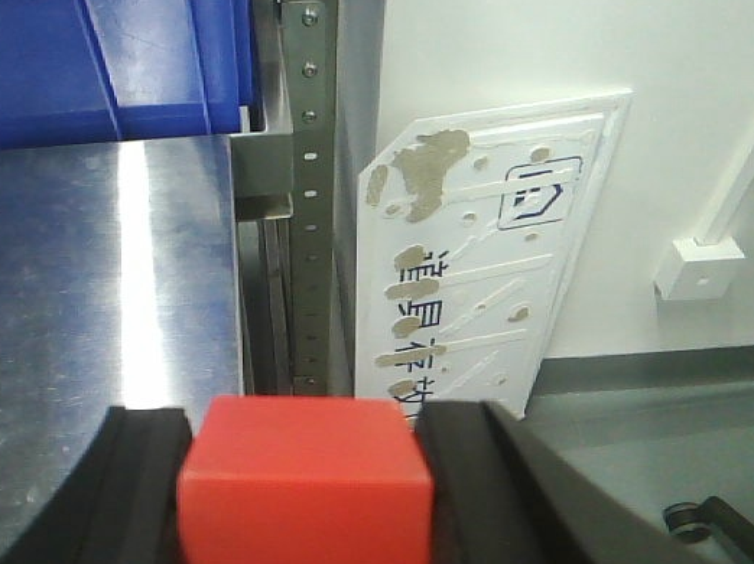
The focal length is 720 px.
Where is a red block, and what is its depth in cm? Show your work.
Pixel: (306, 492)
Edges: (179, 512), (429, 512)
Size in pixels = 429 - 179 = 250 px
Actual size ≈ 3.2 cm
Distance = focal length × actual size / size in pixels = 720 × 3.2 / 250 = 9.2 cm
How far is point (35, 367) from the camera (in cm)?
37.3
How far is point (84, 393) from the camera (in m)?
0.361
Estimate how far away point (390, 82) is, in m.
0.749
